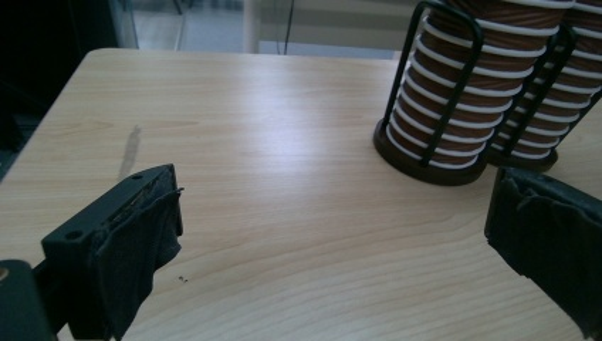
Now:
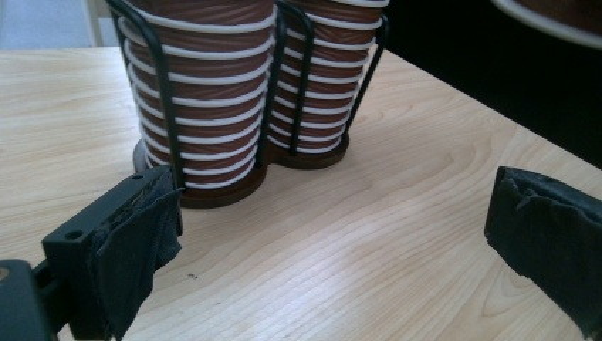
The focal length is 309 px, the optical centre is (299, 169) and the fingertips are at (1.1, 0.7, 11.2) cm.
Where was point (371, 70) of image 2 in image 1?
out of view
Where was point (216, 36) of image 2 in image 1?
[521, 37]
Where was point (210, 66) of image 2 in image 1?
[504, 61]
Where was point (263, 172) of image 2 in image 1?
[484, 166]
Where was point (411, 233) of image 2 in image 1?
out of view
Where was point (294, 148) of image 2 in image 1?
[509, 151]
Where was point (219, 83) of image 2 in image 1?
[503, 76]
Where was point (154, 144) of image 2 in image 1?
[414, 124]
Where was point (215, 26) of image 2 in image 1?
[525, 29]
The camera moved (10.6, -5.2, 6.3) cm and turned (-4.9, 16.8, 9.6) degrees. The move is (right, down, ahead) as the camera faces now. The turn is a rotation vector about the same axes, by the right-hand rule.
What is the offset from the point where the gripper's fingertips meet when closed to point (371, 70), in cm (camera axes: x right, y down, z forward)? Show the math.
Match in image 1: out of view, so can't triangulate
Depth by eye ≈ 26.9 cm
Right of the camera = (x - centre x) × depth / focal length = (371 - 299) × 26.9 / 309 = 6.3 cm
Down from the camera = (y - centre y) × depth / focal length = (70 - 169) × 26.9 / 309 = -8.6 cm
Offset = (right, down, depth) - fingertips = (6.3, -8.6, 26.9) - (1.1, 0.7, 11.2) = (5.2, -9.3, 15.7) cm
Between the fingers? no
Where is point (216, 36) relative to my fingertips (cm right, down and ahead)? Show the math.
Match in image 1: (521, 37)
Lens distortion: small
Without the rotation = (521, 37) rotated by (4.9, -16.8, -9.6) degrees = (388, 0)
Disparity in x = 388 - 216 = 172 px
Pixels from centre = 388 - 299 = 89 px
Depth = (focal length × move right - pixels from centre × move ahead) / disparity = (309 × 10.6 - 89 × 6.3) / 172 = (3275.4 - 560.7) / 172 = 2714.7 / 172 = 15.8 cm
Right of the camera = (x - centre x) × depth / focal length = (216 - 299) × 15.8 / 309 = -4.2 cm
Down from the camera = (y - centre y) × depth / focal length = (36 - 169) × 15.8 / 309 = -6.8 cm
Offset = (right, down, depth) - fingertips = (-4.2, -6.8, 15.8) - (1.1, 0.7, 11.2) = (-5.3, -7.5, 4.6) cm
Between the fingers? no
